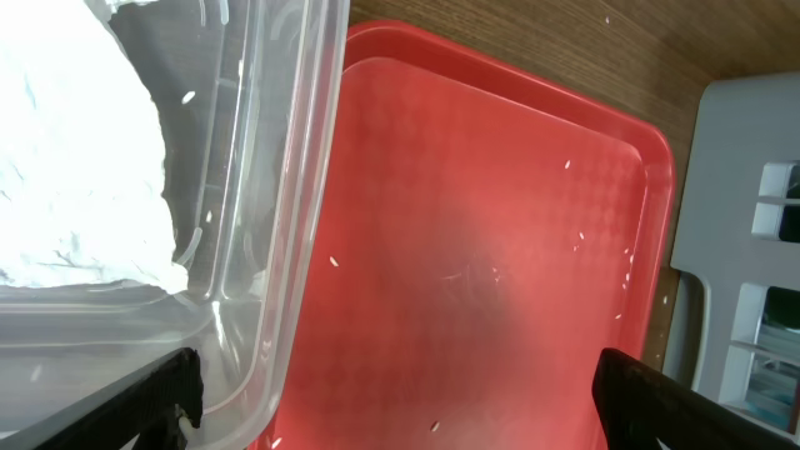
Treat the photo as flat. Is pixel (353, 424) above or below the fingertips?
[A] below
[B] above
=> [A]
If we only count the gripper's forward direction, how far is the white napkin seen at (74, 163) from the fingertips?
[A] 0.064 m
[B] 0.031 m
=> [A]
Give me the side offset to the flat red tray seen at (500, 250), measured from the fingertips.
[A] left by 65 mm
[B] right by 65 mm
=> [B]
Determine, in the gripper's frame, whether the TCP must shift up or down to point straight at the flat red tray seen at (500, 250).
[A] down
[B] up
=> [A]
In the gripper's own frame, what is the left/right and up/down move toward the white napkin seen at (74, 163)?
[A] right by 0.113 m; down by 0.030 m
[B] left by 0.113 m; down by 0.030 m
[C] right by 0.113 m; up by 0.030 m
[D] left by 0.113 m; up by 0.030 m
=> [D]
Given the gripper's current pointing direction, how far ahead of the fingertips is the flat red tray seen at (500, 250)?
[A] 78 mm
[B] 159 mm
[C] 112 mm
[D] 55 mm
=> [B]
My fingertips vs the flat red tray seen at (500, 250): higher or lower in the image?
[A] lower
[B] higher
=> [A]
